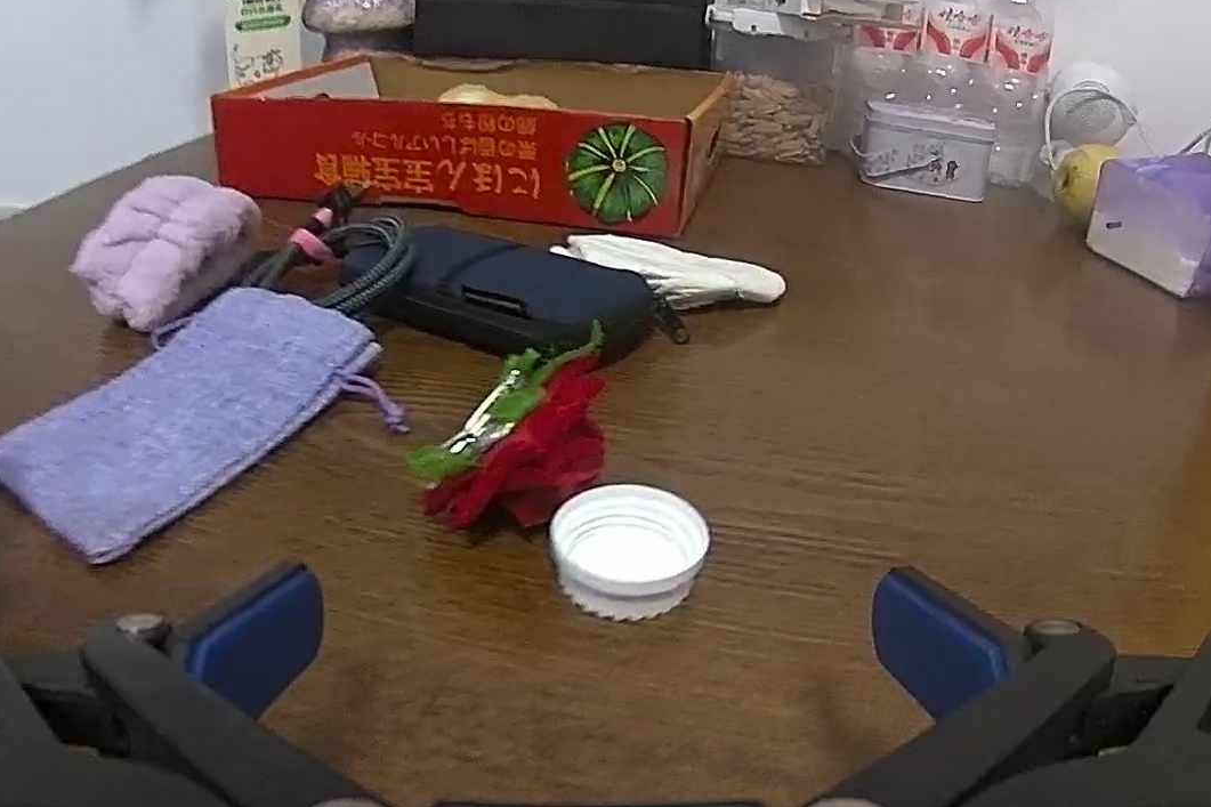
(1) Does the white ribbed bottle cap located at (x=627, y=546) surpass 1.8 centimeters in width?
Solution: Yes
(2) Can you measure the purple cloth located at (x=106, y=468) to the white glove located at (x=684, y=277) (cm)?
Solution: 25.2
